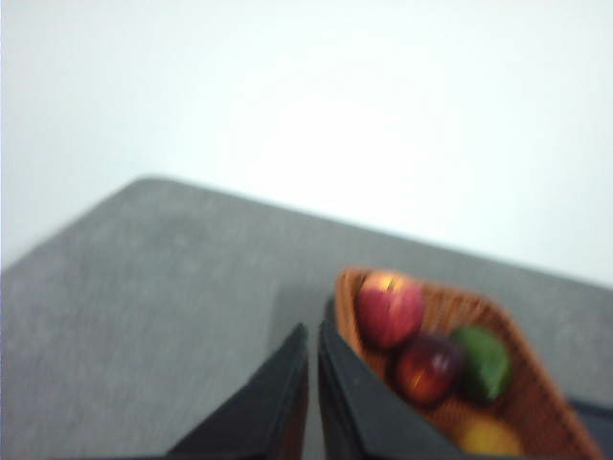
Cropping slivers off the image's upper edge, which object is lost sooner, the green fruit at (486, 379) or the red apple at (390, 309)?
the red apple

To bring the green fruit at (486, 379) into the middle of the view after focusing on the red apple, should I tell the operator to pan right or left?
right

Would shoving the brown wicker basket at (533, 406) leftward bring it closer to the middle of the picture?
yes

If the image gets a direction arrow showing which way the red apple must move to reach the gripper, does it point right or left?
left

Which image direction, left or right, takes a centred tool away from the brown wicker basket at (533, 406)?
left

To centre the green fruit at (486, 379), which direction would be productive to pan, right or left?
right

